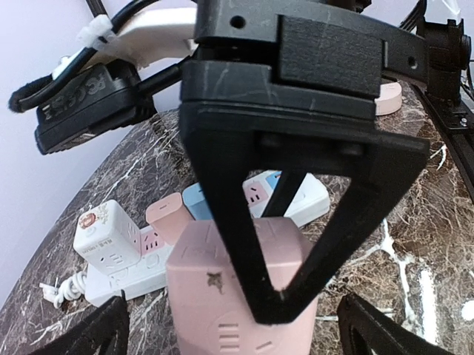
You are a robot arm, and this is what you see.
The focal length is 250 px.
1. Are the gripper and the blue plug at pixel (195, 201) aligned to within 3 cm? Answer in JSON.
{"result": false}
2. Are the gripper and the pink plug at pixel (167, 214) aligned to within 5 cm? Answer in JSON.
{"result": false}
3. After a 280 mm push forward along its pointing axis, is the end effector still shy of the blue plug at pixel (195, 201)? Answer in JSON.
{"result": false}
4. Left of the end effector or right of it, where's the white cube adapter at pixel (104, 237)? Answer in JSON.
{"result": "left"}
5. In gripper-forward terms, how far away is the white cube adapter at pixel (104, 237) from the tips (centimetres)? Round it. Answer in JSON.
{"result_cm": 12}
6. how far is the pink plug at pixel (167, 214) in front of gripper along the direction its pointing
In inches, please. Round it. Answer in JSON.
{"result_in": 6}
